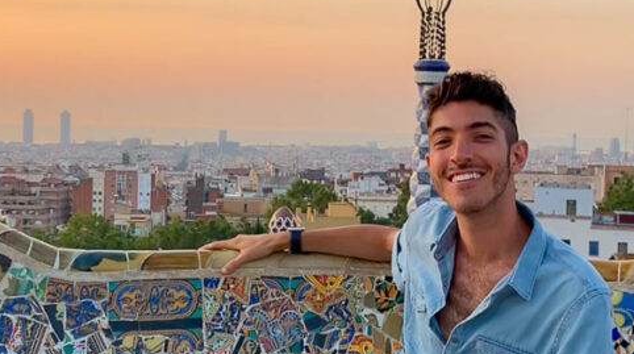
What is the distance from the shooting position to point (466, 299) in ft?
9.37

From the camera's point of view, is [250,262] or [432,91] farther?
[250,262]

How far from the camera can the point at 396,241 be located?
3.20 metres

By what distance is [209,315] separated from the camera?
3.72m

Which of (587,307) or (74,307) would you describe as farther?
(74,307)

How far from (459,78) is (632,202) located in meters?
49.2

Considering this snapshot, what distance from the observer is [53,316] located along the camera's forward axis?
3618 millimetres

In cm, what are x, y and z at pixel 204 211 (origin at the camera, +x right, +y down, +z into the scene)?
(-666, 203, 7160)

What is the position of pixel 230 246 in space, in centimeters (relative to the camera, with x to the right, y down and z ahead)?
(-26, 21, 371)

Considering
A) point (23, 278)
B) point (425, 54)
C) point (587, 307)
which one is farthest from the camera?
point (425, 54)

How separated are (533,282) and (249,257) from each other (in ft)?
3.93

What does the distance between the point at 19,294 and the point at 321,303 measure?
0.92m

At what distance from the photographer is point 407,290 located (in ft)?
9.87

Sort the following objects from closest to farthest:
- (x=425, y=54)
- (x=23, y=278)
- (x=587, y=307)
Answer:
(x=587, y=307)
(x=23, y=278)
(x=425, y=54)

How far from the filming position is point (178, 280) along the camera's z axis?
3709 mm

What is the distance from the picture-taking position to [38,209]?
7112cm

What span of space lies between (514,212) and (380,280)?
1.05m

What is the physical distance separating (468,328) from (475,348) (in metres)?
0.05

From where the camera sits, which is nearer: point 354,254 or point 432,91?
point 432,91

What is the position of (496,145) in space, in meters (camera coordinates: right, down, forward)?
(0.41, -0.07, 2.72)

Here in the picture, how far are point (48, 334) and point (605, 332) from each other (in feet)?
5.75

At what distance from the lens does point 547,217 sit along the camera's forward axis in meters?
42.7

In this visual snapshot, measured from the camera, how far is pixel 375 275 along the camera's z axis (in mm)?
3774
